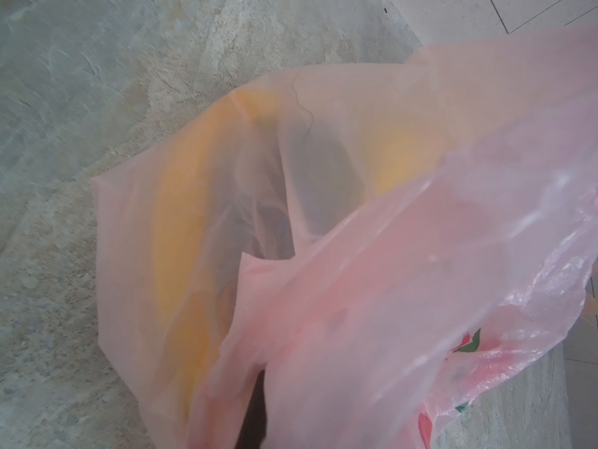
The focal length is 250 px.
- Determine whether the spot at 88,215 is positioned at a distance of less than 5cm from the camera. True or false?
- false
- How far does the spot at 523,429 lie from the point of view of this shot (centimeters)?
- The camera is separated from the spot at 523,429 by 40.9cm.
- For the spot at 6,67 and the spot at 99,59, whose distance to the camera is larger?
- From the camera's viewpoint, the farther of the spot at 6,67 and the spot at 99,59 is the spot at 99,59.
